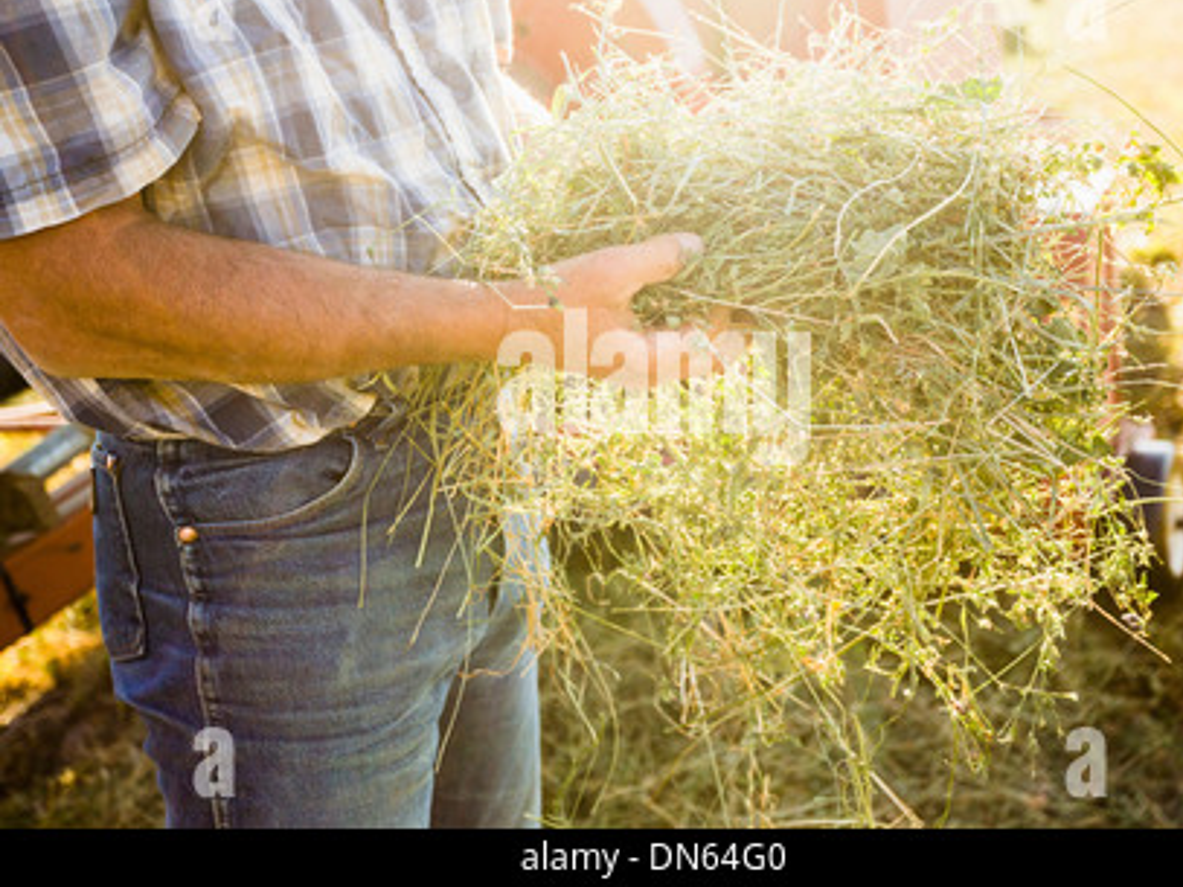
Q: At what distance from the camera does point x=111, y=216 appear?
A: In camera coordinates, point x=111, y=216 has a depth of 1054 mm.
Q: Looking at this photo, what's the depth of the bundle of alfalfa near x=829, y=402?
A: Along the camera's viewing axis, the bundle of alfalfa near x=829, y=402 is 1173 mm out.
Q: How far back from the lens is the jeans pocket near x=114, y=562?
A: The distance from the camera to the jeans pocket near x=114, y=562 comes out to 1222 mm.
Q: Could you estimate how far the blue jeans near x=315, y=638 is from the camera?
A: The blue jeans near x=315, y=638 sit 1186 mm from the camera.
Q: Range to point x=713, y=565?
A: The distance between the lens and point x=713, y=565 is 1241 mm.
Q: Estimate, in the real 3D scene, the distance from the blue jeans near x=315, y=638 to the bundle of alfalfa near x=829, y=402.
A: The distance from the blue jeans near x=315, y=638 to the bundle of alfalfa near x=829, y=402 is 432 mm.
